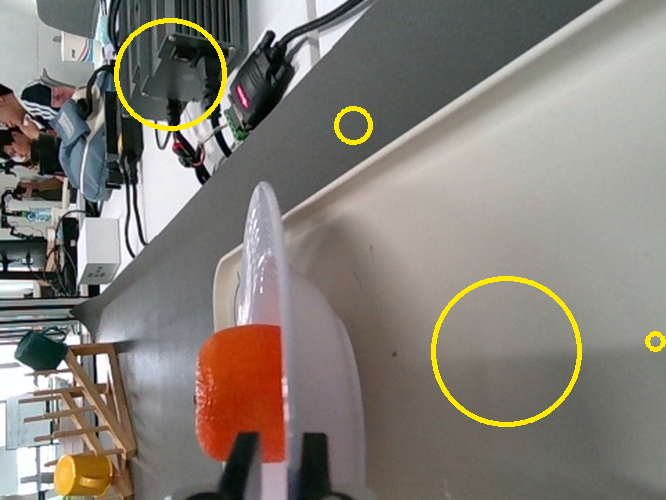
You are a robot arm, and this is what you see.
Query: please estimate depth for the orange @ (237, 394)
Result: 20.7 cm
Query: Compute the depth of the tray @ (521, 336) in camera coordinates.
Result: 17.2 cm
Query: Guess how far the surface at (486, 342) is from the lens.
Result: 18.4 cm
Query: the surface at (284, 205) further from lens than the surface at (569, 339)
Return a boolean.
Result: true
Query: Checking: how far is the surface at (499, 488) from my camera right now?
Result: 17.6 cm
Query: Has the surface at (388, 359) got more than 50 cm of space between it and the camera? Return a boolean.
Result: false
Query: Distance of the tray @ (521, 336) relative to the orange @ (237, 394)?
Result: 10.8 cm
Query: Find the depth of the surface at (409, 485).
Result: 21.5 cm
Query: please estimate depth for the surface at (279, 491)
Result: 22.5 cm
